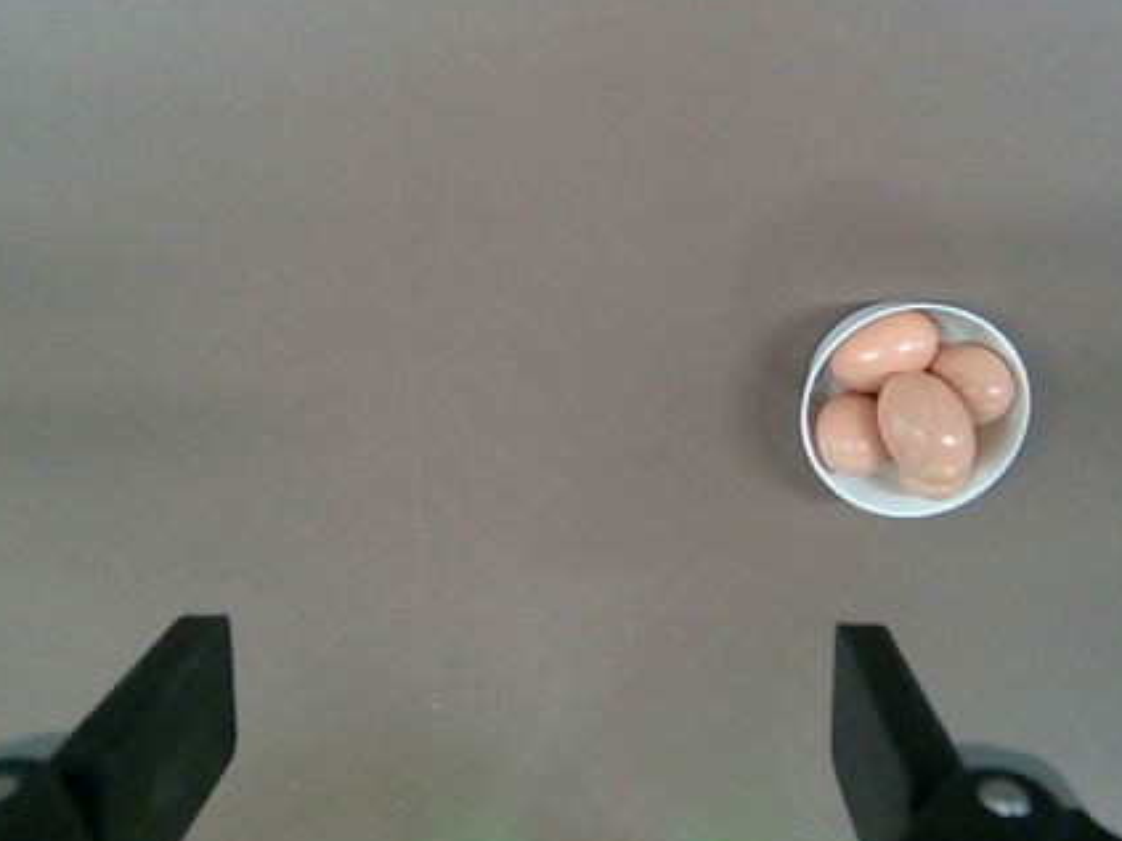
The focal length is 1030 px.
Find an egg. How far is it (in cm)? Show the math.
Location: (900, 343)
Edges: (834, 375), (934, 328)
Size in the image = √((934 − 834)² + (375 − 328)²) = 110 px
Real size ≈ 5.8 cm
Depth = focal length × real size ÷ size in the image = 1030 × 5.8 ÷ 110 = 54.3 cm
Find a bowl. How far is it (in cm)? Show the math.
Location: (876, 492)
Edges: (802, 409), (1030, 409)
Size in the image = 1030 − 802 = 228 px
Real size ≈ 11.8 cm
Depth = focal length × real size ÷ size in the image = 1030 × 11.8 ÷ 228 = 53.3 cm
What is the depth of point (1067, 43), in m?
0.53
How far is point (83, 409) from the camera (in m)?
0.59
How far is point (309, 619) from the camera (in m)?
0.62
